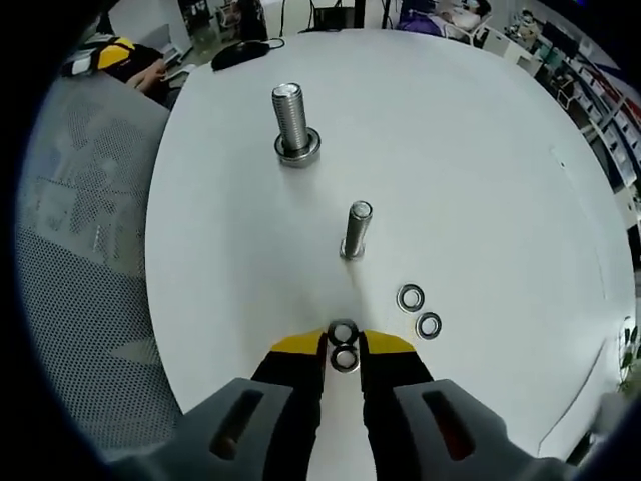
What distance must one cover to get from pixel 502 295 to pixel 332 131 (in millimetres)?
205

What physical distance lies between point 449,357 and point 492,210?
13.0 centimetres

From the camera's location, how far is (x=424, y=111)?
7.47 inches

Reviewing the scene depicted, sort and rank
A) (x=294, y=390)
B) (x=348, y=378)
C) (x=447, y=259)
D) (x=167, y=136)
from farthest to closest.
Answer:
(x=167, y=136) > (x=447, y=259) > (x=348, y=378) > (x=294, y=390)

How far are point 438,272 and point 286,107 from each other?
0.486ft

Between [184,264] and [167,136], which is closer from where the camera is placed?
[184,264]

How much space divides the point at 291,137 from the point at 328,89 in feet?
0.41

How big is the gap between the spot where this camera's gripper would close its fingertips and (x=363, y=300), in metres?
0.02

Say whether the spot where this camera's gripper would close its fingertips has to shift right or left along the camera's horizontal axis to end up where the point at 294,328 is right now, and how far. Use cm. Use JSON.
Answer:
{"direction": "left", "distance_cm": 3.6}

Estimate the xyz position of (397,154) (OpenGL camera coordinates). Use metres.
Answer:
(0.055, 0.074, -0.167)

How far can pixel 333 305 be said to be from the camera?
0.13 m

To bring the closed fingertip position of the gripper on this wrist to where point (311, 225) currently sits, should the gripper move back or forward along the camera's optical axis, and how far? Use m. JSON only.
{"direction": "forward", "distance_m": 0.019}

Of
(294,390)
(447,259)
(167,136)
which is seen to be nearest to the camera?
(294,390)

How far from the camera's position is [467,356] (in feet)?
0.38

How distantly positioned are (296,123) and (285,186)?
50mm

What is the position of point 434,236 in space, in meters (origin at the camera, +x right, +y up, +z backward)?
(0.074, 0.002, -0.143)

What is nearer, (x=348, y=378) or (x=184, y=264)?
(x=348, y=378)

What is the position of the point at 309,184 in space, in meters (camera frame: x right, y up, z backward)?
(-0.018, 0.042, -0.158)

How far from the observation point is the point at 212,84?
23.0 centimetres

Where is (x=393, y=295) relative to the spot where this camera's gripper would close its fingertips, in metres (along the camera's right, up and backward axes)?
(0.028, 0.020, -0.004)

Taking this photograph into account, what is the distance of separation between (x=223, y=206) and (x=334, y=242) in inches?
3.69

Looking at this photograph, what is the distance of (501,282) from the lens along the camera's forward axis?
0.13 m

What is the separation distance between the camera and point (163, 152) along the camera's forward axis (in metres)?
0.18

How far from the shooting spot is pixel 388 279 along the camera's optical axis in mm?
135

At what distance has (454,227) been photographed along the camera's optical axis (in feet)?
0.48

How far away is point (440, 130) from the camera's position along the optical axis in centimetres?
18.0

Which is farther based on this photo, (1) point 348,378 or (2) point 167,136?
(2) point 167,136
